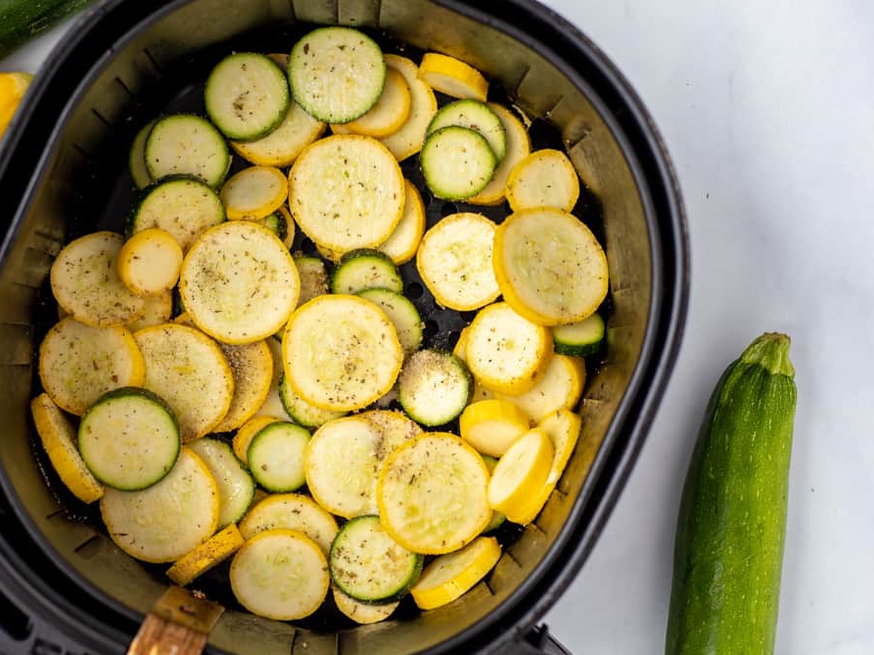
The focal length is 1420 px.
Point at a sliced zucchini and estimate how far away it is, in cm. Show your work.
Pixel: (434, 494)
Endpoints: (427, 552), (440, 433)
Size in pixels = √((440 − 427)² + (552 − 433)²) = 120 px
Actual size ≈ 4.8 cm
Depth = focal length × actual size ÷ size in pixels = 1420 × 4.8 ÷ 120 = 56.8 cm
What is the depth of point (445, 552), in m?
0.562
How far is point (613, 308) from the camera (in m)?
0.564
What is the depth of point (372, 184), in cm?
57.9
